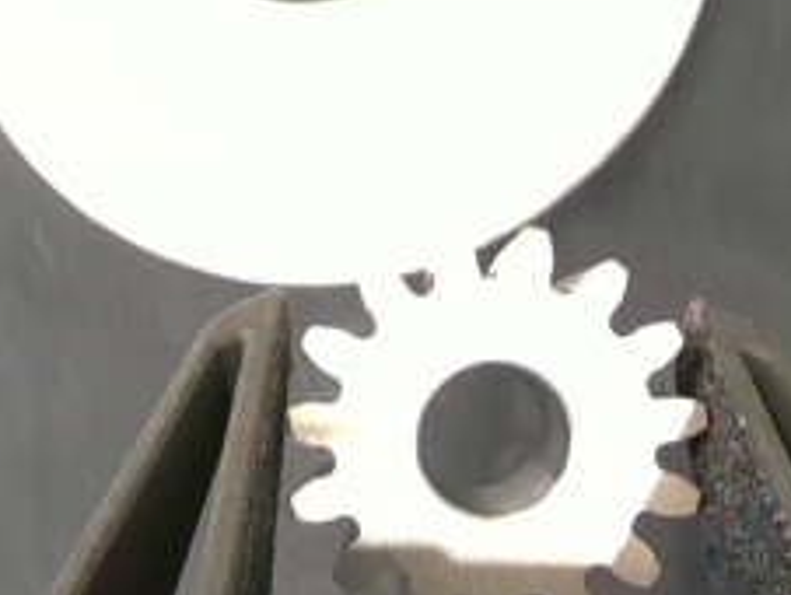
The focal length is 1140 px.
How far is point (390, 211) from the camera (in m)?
0.193
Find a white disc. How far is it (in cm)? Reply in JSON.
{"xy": [299, 141], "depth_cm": 19.5}
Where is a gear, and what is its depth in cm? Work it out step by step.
Pixel: (502, 316)
Edges: (305, 519), (651, 396)
Size in the image = √((651 - 305)² + (519 - 396)²) = 367 px
Physical size ≈ 3.5 cm
Depth = focal length · physical size / size in the image = 1140 · 3.5 / 367 = 10.9 cm
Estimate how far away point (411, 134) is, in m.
0.193
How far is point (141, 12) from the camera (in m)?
0.199
